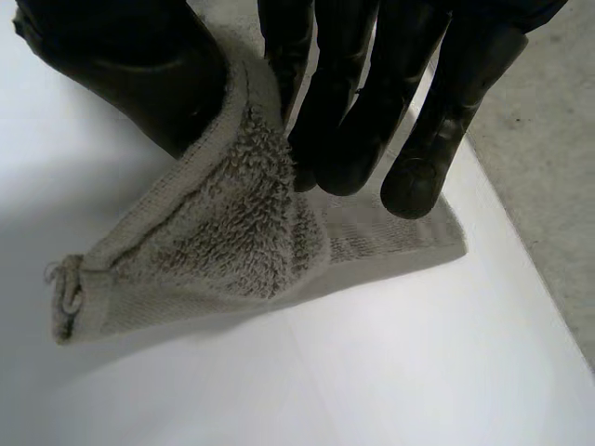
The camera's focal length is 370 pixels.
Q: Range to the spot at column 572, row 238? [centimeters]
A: ~55 cm
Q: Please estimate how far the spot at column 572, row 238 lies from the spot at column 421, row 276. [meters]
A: ~0.40 m
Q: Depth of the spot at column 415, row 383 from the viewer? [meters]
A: ~0.25 m
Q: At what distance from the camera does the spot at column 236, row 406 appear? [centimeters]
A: ~16 cm
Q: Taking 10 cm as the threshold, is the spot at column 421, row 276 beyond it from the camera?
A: Yes
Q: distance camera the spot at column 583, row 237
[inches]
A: ~21 in
